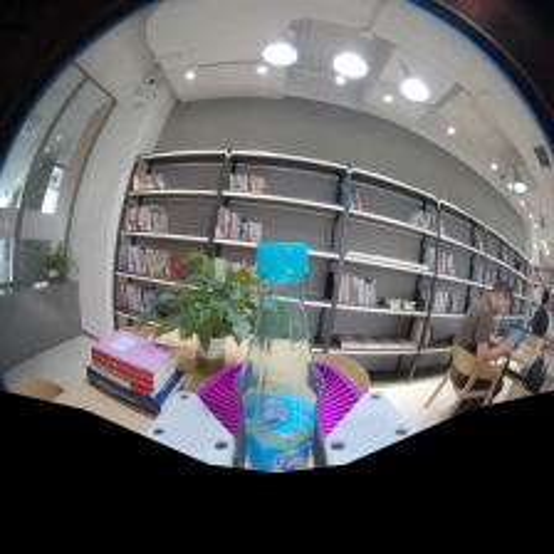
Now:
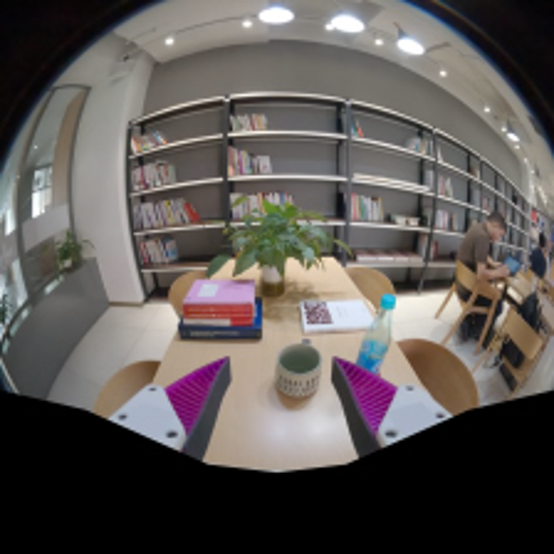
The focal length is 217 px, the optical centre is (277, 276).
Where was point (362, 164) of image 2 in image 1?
[358, 241]
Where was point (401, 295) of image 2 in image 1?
[389, 385]
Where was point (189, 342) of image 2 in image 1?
[92, 388]
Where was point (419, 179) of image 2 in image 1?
[419, 258]
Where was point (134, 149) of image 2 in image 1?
[136, 186]
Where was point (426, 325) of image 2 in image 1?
[414, 415]
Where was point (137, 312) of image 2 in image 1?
hidden
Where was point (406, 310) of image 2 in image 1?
[392, 401]
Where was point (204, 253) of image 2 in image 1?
hidden
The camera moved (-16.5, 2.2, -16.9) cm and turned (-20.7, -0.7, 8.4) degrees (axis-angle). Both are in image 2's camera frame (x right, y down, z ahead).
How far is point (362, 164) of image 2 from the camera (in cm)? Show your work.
In image 1: (358, 241)
Lens distortion: too large to triangulate
Depth ≈ 191.4 cm
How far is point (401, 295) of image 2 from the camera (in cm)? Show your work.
In image 1: (389, 385)
Lens distortion: too large to triangulate
Depth ≈ 228.0 cm
